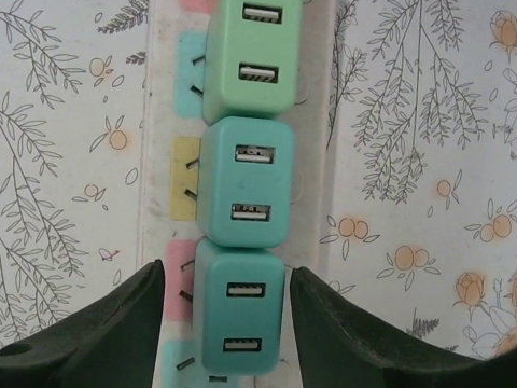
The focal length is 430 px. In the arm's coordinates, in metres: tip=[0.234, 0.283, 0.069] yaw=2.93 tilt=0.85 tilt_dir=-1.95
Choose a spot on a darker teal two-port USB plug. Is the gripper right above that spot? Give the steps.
Darker teal two-port USB plug: at (238, 308)
Spot straight below the gripper: (226, 274)
Offset right in the image ≈ 0.001 m
Offset up in the image ≈ -0.008 m
Image right, in the arm's axes = (cos(yaw), sin(yaw)) = (cos(2.93), sin(2.93)) = (-0.978, 0.210)
Image up, in the arm's axes = (-sin(yaw), cos(yaw)) = (-0.210, -0.978)
Move = offset right · image right + offset up · image up = 0.001 · (-0.978, 0.210) + (-0.008) · (-0.210, -0.978) = (0.001, 0.008) m
Goal = tip + move = (0.234, 0.283) + (0.001, 0.008) = (0.235, 0.291) m
Distance to move = √(0.001² + 0.008²) = 0.008 m
Lined up (within 0.02 m)? 0.008 < 0.02, so yes
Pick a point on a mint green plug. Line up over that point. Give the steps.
Mint green plug: at (254, 50)
Spot straight below the gripper: (226, 274)
Offset right in the image ≈ 0.005 m
Offset up in the image ≈ 0.072 m
Image right, in the arm's axes = (cos(yaw), sin(yaw)) = (cos(2.93), sin(2.93)) = (-0.978, 0.210)
Image up, in the arm's axes = (-sin(yaw), cos(yaw)) = (-0.210, -0.978)
Move = offset right · image right + offset up · image up = 0.005 · (-0.978, 0.210) + 0.072 · (-0.210, -0.978) = (-0.020, -0.069) m
Goal = tip + move = (0.234, 0.283) + (-0.020, -0.069) = (0.214, 0.214) m
Distance to move = √((-0.020)² + (-0.069)²) = 0.072 m
Lined up before moving (within 0.02 m)? 0.072 ≥ 0.02, so no
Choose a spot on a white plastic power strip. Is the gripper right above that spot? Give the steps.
White plastic power strip: at (321, 179)
Spot straight below the gripper: (226, 274)
Offset right in the image ≈ 0.046 m
Offset up in the image ≈ 0.035 m
Image right, in the arm's axes = (cos(yaw), sin(yaw)) = (cos(2.93), sin(2.93)) = (-0.978, 0.210)
Image up, in the arm's axes = (-sin(yaw), cos(yaw)) = (-0.210, -0.978)
Move = offset right · image right + offset up · image up = 0.046 · (-0.978, 0.210) + 0.035 · (-0.210, -0.978) = (-0.052, -0.025) m
Goal = tip + move = (0.234, 0.283) + (-0.052, -0.025) = (0.182, 0.258) m
Distance to move = √((-0.052)² + (-0.025)²) = 0.058 m
Lined up (within 0.02 m)? 0.058 ≥ 0.02, so no
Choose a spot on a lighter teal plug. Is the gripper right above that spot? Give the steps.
Lighter teal plug: at (246, 184)
Spot straight below the gripper: (226, 274)
Offset right in the image ≈ 0.003 m
Offset up in the image ≈ 0.030 m
Image right, in the arm's axes = (cos(yaw), sin(yaw)) = (cos(2.93), sin(2.93)) = (-0.978, 0.210)
Image up, in the arm's axes = (-sin(yaw), cos(yaw)) = (-0.210, -0.978)
Move = offset right · image right + offset up · image up = 0.003 · (-0.978, 0.210) + 0.030 · (-0.210, -0.978) = (-0.009, -0.029) m
Goal = tip + move = (0.234, 0.283) + (-0.009, -0.029) = (0.225, 0.254) m
Distance to move = √((-0.009)² + (-0.029)²) = 0.030 m
Lined up (within 0.02 m)? 0.030 ≥ 0.02, so no
